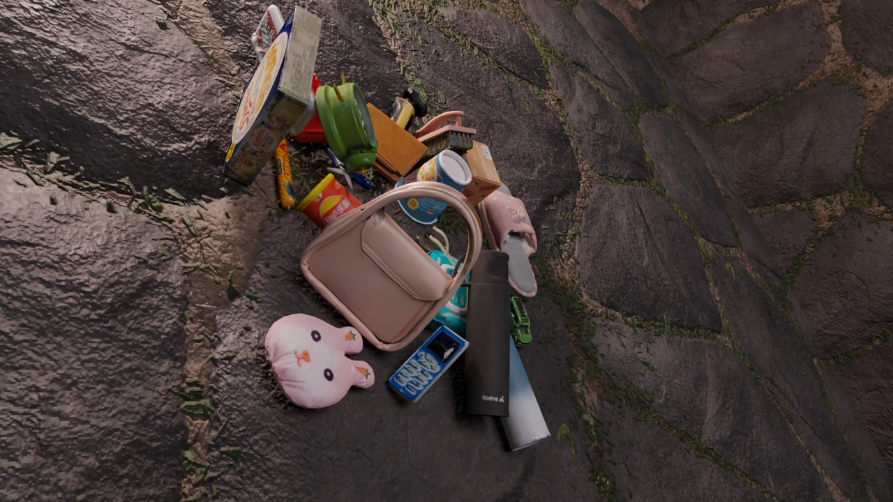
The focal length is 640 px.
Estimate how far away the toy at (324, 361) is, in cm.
79.5
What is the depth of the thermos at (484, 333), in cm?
95.5
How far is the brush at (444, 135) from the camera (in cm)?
113.9
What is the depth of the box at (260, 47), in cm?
100.4
